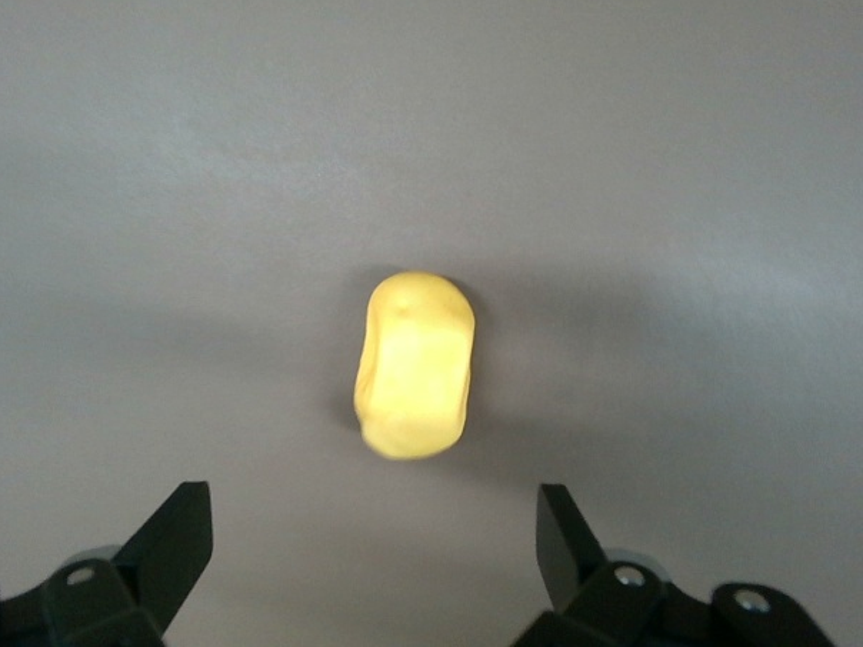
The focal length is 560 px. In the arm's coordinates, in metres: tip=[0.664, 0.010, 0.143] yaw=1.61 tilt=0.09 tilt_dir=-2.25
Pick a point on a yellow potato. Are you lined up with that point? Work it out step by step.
Yellow potato: at (413, 369)
Spot straight below the gripper: (397, 455)
Gap right in the image ≈ 0.007 m
Gap up in the image ≈ 0.037 m
Image right, in the arm's axes = (cos(yaw), sin(yaw)) = (cos(1.61), sin(1.61)) = (-0.039, 0.999)
Image up, in the arm's axes = (-sin(yaw), cos(yaw)) = (-0.999, -0.039)
Move = gap right * image right + gap up * image up = 0.007 * (-0.039, 0.999) + 0.037 * (-0.999, -0.039) = (-0.037, 0.006) m
Goal = tip + move = (0.664, 0.010) + (-0.037, 0.006) = (0.627, 0.016) m
Distance to move = sqrt((-0.037)^2 + 0.006^2) = 0.037 m
Lined up (within 0.02 m)? 0.037 >= 0.02, so no
